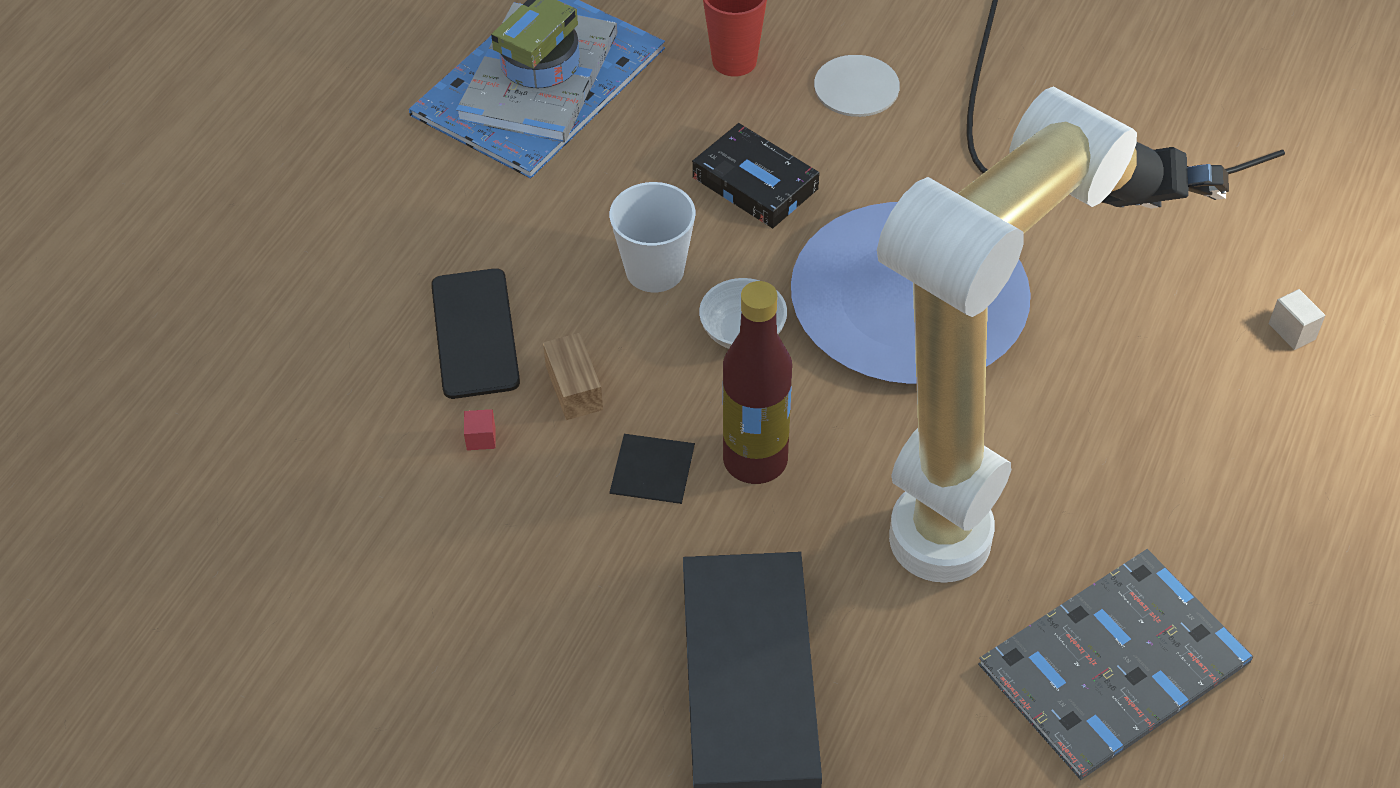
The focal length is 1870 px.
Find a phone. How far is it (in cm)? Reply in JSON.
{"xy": [474, 333], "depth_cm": 180.6}
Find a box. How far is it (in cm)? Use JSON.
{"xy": [755, 175], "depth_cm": 190.4}
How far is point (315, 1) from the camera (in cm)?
211.2
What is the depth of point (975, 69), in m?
2.03
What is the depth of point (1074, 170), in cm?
142.2
